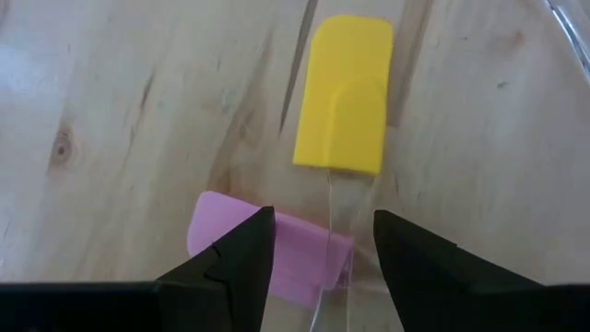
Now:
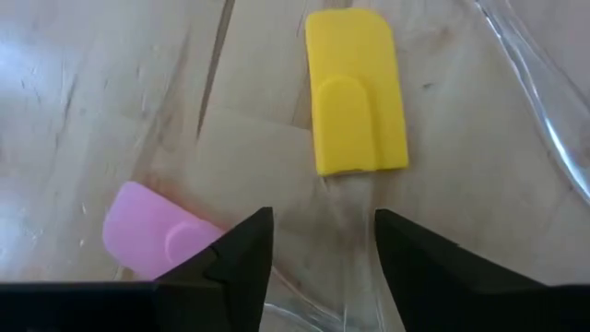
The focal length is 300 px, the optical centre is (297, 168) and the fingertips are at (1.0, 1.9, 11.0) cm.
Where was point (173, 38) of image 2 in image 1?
[256, 32]
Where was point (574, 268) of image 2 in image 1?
out of view
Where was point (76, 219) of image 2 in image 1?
[154, 214]
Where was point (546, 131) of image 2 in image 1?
out of view
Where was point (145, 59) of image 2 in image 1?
[226, 53]
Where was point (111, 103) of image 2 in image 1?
[190, 97]
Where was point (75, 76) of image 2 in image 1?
[152, 71]
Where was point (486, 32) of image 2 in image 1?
[558, 36]
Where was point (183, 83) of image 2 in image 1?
[267, 77]
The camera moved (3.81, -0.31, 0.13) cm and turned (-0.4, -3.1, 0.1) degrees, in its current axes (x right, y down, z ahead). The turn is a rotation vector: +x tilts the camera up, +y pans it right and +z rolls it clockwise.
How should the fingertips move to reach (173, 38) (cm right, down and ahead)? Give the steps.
In image 1: (256, 32)
Lens distortion: small
Without the rotation = (256, 32) rotated by (0.4, 3.1, -0.1) degrees = (272, 30)
Shift in x = 272 - 173 = 99 px
Pixels from centre = 272 - 297 = -25 px
Depth = (focal length * move right - pixels from centre * move ahead) / shift = (300 * 3.81 - (-25) * 0.13) / 99 = (1143 - (-3.25)) / 99 = 1146.25 / 99 = 11.6 cm
Right of the camera = (x - centre x) * depth / focal length = (173 - 297) * 11.6 / 300 = -4.8 cm
Down from the camera = (y - centre y) * depth / focal length = (38 - 168) * 11.6 / 300 = -5.0 cm
From the fingertips = (right, down, depth) - fingertips = (-4.8, -5.0, 11.6) - (1.0, 1.9, 11.0) = (-5.8, -6.9, 0.6) cm
Would closing now pinch that exact spot? no
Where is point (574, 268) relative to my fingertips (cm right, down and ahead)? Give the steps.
In image 1: out of view, so can't triangulate
Depth by eye ≈ 10.7 cm
Right of the camera = (x - centre x) * depth / focal length = (574 - 297) * 10.7 / 300 = 9.9 cm
Down from the camera = (y - centre y) * depth / focal length = (268 - 168) * 10.7 / 300 = 3.6 cm
From the fingertips = (right, down, depth) - fingertips = (9.9, 3.6, 10.7) - (1.0, 1.9, 11.0) = (8.9, 1.7, -0.3) cm
Would closing now pinch that exact spot? no
